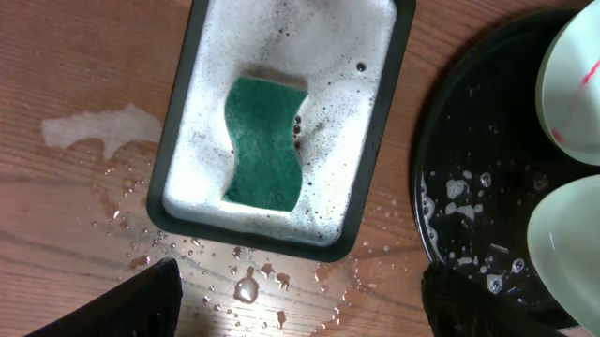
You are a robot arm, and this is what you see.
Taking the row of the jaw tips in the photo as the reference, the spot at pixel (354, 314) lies below it.
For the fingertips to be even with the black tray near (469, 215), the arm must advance 20.9 centimetres.
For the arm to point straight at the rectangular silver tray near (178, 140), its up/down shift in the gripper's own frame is 2.6 centimetres down.
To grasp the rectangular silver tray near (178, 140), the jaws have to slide left.
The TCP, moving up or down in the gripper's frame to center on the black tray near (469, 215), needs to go 12.2 centimetres down.
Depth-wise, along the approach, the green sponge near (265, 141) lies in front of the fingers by 18.4 centimetres.
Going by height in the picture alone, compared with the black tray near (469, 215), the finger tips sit lower.
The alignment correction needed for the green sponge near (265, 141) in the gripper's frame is 3.2 centimetres left and 2.6 centimetres down.
